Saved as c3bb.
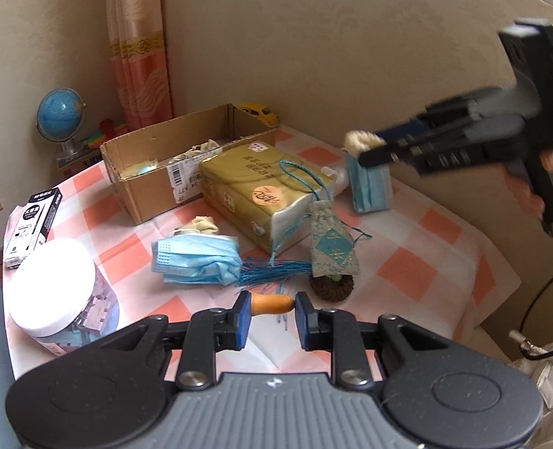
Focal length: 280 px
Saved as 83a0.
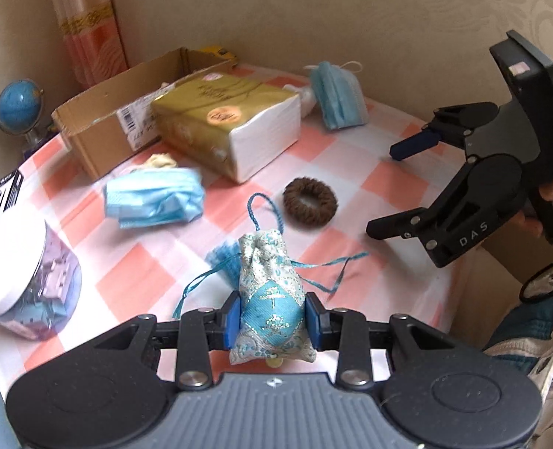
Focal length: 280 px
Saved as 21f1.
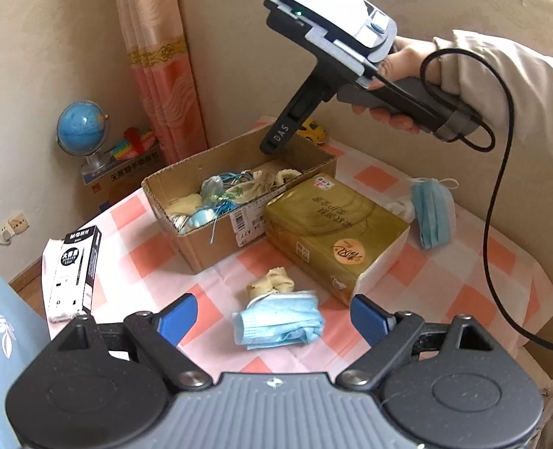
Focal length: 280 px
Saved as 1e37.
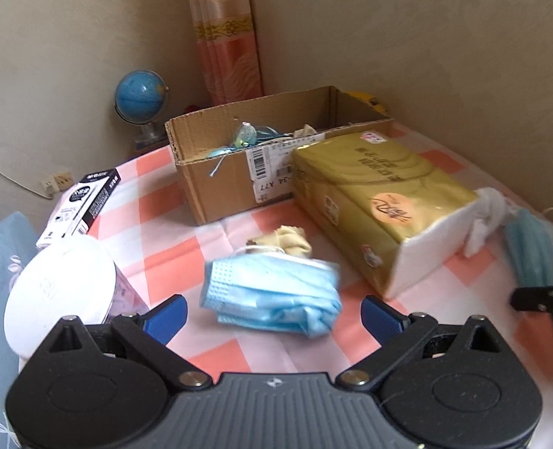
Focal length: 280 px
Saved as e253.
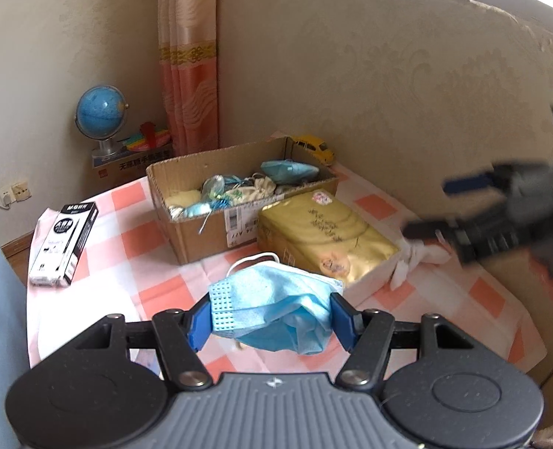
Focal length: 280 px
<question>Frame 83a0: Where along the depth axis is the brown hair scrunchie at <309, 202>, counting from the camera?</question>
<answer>22.7cm</answer>
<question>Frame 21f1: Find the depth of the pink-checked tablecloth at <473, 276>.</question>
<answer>27.1cm</answer>
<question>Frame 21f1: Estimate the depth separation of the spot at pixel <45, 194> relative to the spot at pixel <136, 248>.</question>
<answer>53.7cm</answer>
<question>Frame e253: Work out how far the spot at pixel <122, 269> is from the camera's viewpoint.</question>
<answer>29.6cm</answer>
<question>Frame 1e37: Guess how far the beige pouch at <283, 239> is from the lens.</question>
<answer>19.4cm</answer>
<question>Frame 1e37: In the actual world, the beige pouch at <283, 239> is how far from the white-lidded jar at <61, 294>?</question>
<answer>15.4cm</answer>
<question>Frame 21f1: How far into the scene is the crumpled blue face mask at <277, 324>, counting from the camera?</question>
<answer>21.7cm</answer>
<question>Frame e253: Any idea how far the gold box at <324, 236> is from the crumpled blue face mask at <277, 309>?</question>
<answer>15.5cm</answer>
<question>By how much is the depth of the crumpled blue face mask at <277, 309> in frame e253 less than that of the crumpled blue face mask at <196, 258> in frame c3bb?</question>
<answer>10.7cm</answer>
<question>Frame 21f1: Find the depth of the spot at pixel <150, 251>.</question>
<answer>34.2cm</answer>
